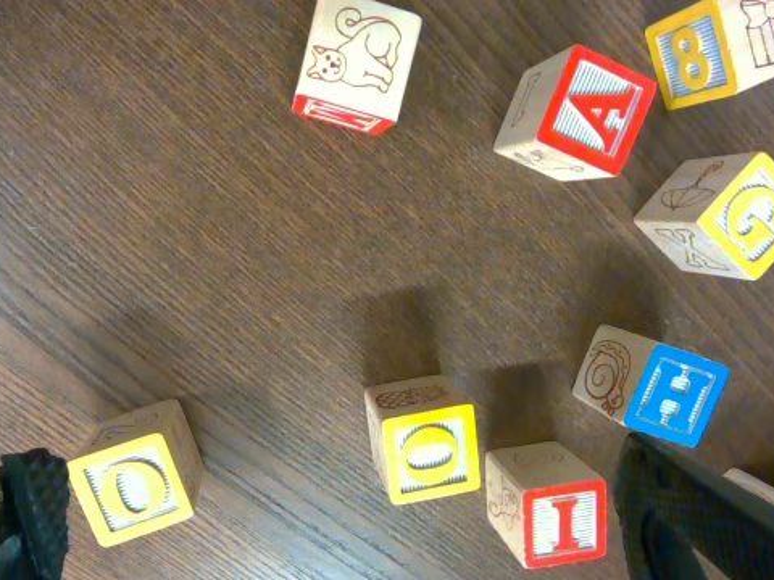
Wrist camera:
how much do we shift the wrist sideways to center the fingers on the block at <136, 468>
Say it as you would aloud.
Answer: Left: fifty-six millimetres
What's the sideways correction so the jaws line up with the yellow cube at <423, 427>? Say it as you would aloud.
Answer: Right: thirty-two millimetres
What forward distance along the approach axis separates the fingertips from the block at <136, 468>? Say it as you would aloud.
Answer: Forty-seven millimetres
